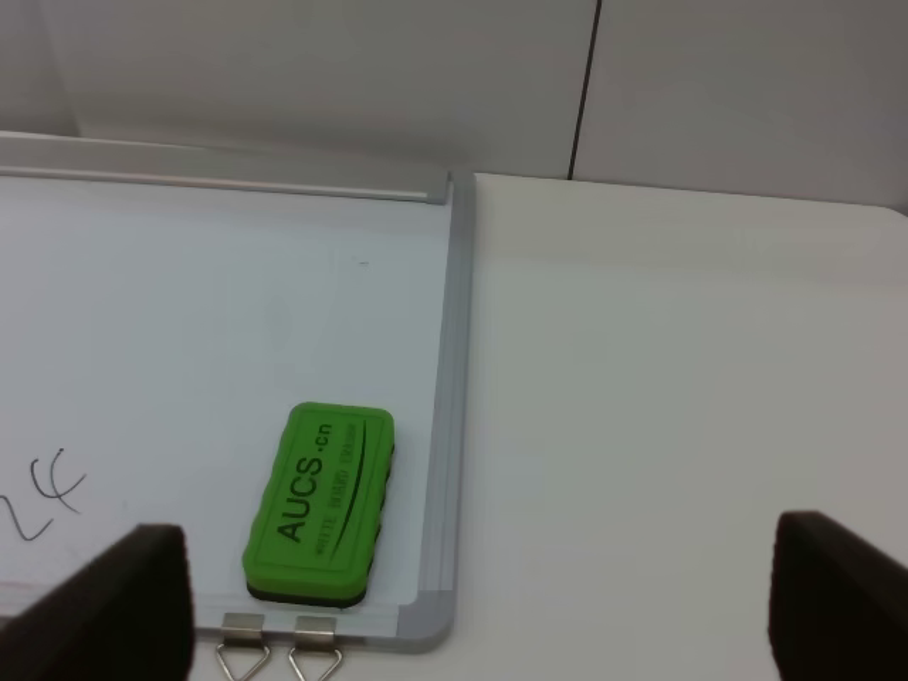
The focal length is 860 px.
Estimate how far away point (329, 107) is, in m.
0.623
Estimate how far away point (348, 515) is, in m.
0.413
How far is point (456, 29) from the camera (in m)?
0.574
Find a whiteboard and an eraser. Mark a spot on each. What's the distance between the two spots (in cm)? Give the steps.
Whiteboard: pixel (214, 284), depth ≈ 54.8 cm
Eraser: pixel (322, 500), depth ≈ 42.1 cm
Difference across the image ≈ 14.3 cm
Depth difference = 54.8 − 42.1 = 12.7 cm
Straight-line distance = √(difference across the image² + depth difference²) = √(14.3² + 12.7²) = 19.1 cm
